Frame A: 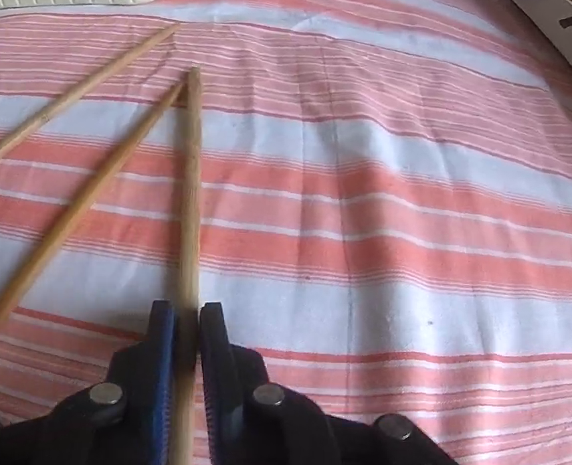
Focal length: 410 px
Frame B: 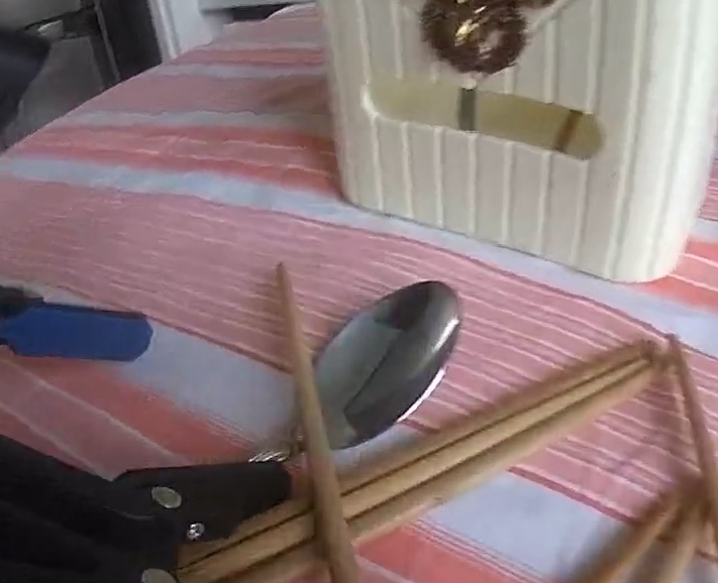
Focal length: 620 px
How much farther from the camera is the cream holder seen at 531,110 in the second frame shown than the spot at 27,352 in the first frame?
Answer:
10.6 cm
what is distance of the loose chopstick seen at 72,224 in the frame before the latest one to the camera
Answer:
13.4 cm
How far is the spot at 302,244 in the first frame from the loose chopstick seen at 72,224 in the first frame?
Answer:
8.4 cm
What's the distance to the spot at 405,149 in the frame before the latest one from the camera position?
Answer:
18.8 cm
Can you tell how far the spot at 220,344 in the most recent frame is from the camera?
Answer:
22.1 cm
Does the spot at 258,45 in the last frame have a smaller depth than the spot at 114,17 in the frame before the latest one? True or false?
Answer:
False
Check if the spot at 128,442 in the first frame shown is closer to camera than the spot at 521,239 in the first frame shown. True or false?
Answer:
True
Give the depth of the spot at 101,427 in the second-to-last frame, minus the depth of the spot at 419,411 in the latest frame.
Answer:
-11.9 cm
